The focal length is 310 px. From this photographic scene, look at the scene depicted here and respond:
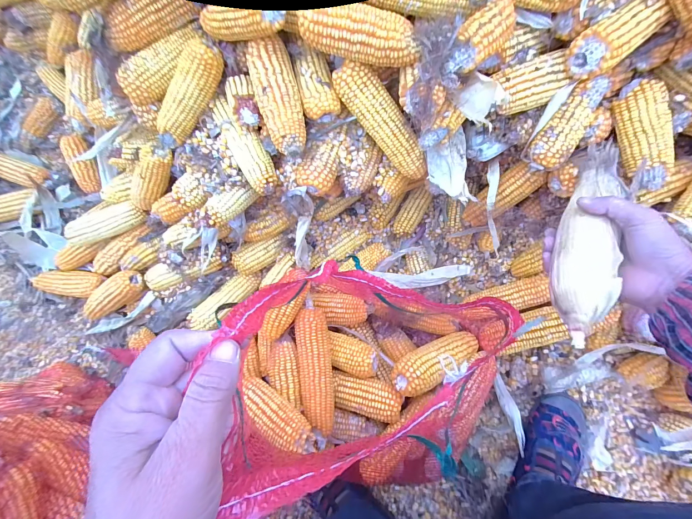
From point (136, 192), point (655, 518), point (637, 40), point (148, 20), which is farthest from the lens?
point (136, 192)

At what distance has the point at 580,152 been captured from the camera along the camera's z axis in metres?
0.419

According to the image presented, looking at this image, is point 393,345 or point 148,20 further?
point 393,345

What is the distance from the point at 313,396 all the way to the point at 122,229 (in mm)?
430

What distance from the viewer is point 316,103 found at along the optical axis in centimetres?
37.3

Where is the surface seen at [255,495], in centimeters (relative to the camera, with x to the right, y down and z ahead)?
(-5.0, 13.2, 17.4)

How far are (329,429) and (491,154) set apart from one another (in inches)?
17.52

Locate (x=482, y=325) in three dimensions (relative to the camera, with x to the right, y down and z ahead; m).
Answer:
(0.239, 0.116, 0.547)

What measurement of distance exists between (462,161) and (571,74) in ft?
0.489

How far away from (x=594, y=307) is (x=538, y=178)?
0.757ft

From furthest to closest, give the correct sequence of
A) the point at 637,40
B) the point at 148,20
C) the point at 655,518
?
the point at 148,20 → the point at 637,40 → the point at 655,518

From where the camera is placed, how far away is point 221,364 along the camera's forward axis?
160 mm

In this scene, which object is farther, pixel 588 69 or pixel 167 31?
pixel 167 31

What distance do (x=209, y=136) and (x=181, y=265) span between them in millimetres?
224

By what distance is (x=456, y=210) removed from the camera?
545mm

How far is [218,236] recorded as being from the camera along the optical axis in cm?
51.2

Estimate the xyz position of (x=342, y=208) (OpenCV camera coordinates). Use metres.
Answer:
(-0.007, -0.090, 0.549)

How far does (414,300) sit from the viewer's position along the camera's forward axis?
0.395 metres

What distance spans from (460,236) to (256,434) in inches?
17.03

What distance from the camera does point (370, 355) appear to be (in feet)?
1.569

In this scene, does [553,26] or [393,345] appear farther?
[393,345]

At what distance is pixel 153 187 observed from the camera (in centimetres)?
47.5

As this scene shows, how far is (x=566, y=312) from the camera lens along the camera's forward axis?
0.301 meters
